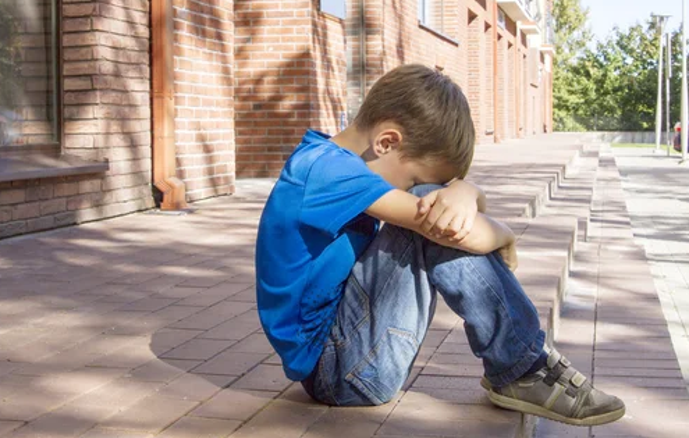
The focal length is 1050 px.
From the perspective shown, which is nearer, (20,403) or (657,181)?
(20,403)

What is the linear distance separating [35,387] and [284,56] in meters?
9.15

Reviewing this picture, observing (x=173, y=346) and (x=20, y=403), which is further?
(x=173, y=346)

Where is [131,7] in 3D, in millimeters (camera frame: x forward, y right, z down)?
(7824, -1595, -1585)

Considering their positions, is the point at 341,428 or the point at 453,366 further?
the point at 453,366

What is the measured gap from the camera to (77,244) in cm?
627

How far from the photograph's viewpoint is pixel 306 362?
9.22 ft

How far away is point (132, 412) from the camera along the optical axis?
2797 millimetres

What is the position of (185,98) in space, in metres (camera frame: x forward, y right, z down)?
(8.71, -1.32, -1.01)

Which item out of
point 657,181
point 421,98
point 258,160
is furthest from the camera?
point 657,181

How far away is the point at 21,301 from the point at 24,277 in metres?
0.64

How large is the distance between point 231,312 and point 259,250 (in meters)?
1.57

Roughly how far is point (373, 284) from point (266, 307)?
0.99 feet

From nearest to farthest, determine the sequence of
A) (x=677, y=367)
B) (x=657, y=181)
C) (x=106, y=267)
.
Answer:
(x=677, y=367), (x=106, y=267), (x=657, y=181)

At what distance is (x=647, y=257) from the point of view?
914 cm

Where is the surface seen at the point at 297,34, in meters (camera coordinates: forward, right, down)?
(11.76, -0.53, -2.08)

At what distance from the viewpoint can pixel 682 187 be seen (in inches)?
732

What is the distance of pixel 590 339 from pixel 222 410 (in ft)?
8.39

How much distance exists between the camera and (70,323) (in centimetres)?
400

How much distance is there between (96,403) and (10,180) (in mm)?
3748

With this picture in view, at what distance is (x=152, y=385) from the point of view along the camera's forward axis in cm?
308

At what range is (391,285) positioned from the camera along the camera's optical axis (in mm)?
2690

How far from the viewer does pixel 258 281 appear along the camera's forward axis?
282 cm
